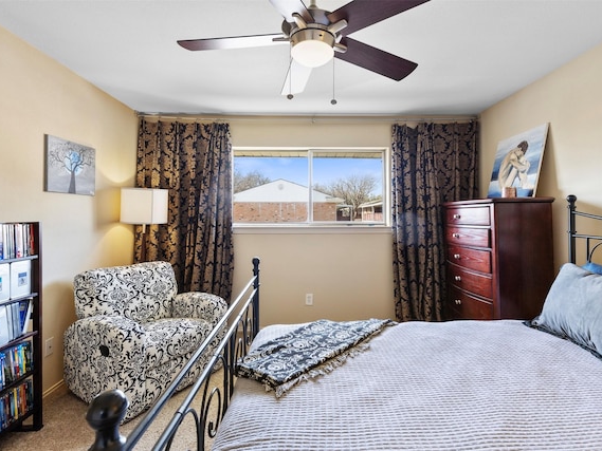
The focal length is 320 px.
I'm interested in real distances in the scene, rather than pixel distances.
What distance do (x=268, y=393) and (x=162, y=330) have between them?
1.53 metres

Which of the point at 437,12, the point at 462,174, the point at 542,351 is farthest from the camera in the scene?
the point at 462,174

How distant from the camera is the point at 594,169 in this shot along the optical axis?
7.24 feet

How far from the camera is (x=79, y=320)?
2293 millimetres

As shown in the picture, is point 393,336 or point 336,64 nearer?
point 393,336

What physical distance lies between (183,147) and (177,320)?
1864 millimetres

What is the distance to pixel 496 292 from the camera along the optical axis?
8.16 ft

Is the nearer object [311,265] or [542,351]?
[542,351]

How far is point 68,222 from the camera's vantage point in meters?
2.57

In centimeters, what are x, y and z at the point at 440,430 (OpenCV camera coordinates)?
(40, 59, 91)

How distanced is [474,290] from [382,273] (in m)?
0.98

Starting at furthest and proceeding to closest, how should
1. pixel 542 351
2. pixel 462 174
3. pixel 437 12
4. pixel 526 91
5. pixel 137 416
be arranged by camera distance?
pixel 462 174 > pixel 526 91 > pixel 137 416 > pixel 437 12 > pixel 542 351

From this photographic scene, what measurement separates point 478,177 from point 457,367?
2861 millimetres

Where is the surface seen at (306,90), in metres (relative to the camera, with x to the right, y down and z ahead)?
(0.05, -1.22, 2.89)

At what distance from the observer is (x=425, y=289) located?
3.44 metres

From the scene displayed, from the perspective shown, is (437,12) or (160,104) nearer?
(437,12)

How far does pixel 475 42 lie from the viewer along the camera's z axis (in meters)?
2.13

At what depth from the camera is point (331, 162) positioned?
12.2 ft

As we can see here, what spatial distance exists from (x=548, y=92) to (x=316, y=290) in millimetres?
2751

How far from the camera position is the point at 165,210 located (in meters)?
3.19

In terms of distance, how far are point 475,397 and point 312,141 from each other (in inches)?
118

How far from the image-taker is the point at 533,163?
106 inches

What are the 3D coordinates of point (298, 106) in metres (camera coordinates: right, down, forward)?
(-0.02, -1.22, 3.28)
